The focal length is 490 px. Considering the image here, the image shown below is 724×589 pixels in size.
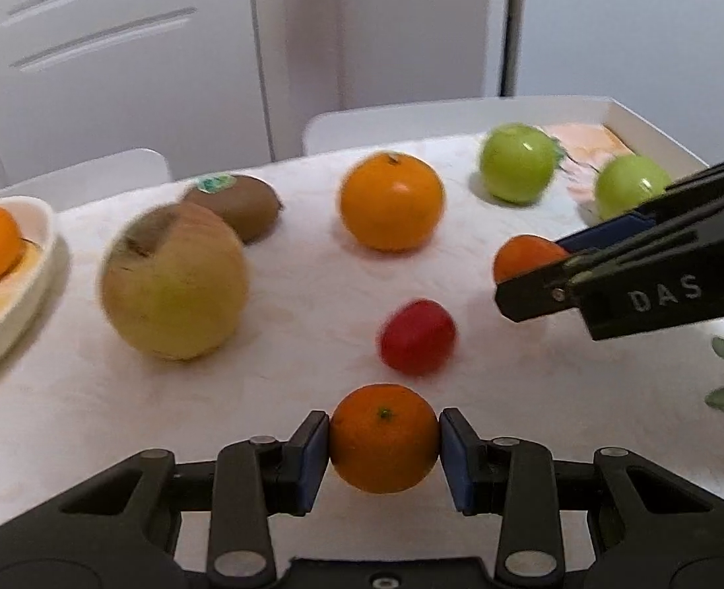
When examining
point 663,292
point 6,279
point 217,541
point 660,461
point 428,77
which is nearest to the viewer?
point 217,541

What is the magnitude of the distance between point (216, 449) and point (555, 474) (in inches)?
5.64

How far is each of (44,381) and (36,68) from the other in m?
1.135

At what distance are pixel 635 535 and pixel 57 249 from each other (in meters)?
0.366

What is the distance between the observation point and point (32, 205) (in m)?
0.294

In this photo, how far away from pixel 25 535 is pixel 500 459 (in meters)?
0.094

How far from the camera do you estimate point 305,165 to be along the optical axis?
359 millimetres

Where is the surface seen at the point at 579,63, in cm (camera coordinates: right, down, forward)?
(22.1, -24.1, 43.3)

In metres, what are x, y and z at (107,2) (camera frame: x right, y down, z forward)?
(-0.601, -0.682, 0.887)

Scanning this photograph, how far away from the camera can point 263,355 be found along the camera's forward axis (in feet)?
0.746

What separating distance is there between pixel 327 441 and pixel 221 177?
0.659ft

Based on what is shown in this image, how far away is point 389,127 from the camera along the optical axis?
364mm

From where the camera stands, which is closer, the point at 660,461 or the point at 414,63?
the point at 660,461

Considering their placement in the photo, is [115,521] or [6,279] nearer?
[115,521]

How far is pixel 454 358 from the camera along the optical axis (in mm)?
222

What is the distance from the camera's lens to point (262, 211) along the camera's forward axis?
0.285m

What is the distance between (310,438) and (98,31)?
3.990ft

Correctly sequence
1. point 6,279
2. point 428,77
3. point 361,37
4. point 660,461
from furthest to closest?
point 361,37 → point 428,77 → point 6,279 → point 660,461

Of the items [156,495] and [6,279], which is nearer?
[156,495]

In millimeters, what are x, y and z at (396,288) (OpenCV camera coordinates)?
(18, -3, 260)

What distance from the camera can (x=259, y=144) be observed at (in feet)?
4.093

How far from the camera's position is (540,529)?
66 mm

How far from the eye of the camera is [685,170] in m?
0.309
